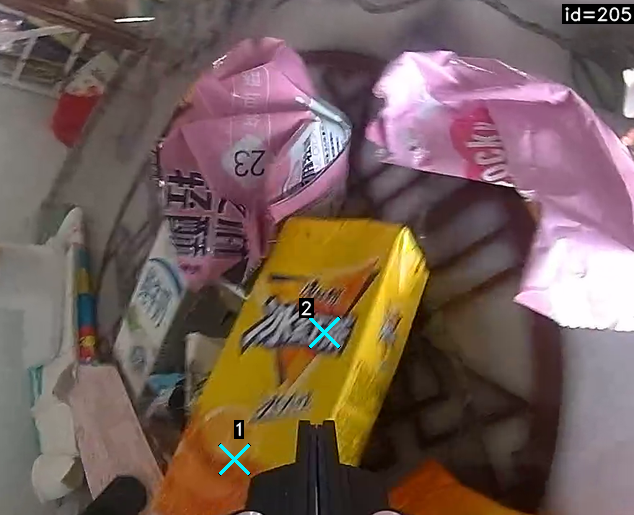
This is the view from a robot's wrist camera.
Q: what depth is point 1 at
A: 14.1 cm
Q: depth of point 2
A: 14.9 cm
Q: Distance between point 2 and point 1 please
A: 5.5 cm
